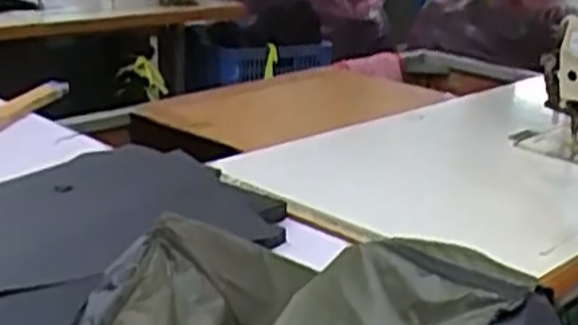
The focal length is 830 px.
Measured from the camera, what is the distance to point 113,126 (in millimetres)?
1485

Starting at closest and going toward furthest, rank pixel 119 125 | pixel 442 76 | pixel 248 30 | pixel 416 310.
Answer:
pixel 416 310, pixel 119 125, pixel 442 76, pixel 248 30

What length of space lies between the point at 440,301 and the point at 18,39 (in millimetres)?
1763

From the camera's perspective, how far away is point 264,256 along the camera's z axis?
0.82 metres

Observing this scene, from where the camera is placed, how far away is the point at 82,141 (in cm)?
124.1

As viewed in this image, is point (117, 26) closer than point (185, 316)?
No

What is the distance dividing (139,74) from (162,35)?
0.21 meters

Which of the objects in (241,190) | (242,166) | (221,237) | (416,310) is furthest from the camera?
(242,166)

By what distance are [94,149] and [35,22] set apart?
103.8 cm

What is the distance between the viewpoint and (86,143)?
1.25 metres

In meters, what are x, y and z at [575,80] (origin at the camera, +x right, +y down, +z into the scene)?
(0.452, -0.129, 1.292)

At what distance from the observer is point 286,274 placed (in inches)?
32.94

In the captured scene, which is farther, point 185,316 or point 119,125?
point 119,125

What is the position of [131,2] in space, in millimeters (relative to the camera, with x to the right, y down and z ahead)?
(-450, -460, 2427)

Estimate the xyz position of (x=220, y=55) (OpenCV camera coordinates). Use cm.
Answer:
(-20.5, -32.0, 251.5)

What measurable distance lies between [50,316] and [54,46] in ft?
5.05

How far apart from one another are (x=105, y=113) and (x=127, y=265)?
83.5cm

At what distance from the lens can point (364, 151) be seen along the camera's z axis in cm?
140.5

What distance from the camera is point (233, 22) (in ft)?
8.97

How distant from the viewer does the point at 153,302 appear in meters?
0.65

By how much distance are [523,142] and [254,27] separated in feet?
5.52

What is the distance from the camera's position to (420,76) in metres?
2.04

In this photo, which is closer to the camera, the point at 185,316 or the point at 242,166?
the point at 185,316
